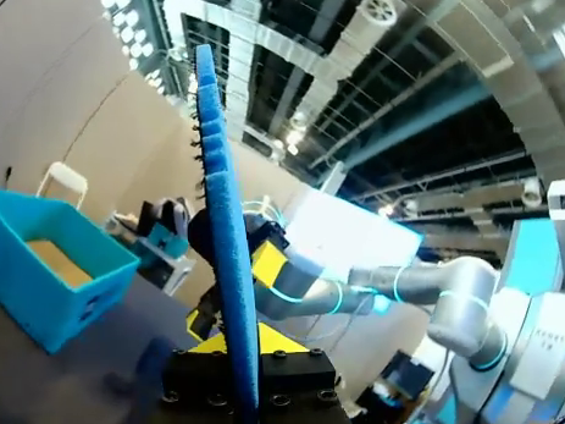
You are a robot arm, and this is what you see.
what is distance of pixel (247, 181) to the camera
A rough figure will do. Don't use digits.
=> two hundred forty-four centimetres
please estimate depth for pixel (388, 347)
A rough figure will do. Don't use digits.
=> two hundred twenty-four centimetres
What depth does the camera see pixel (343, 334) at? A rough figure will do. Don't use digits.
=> two hundred seventeen centimetres
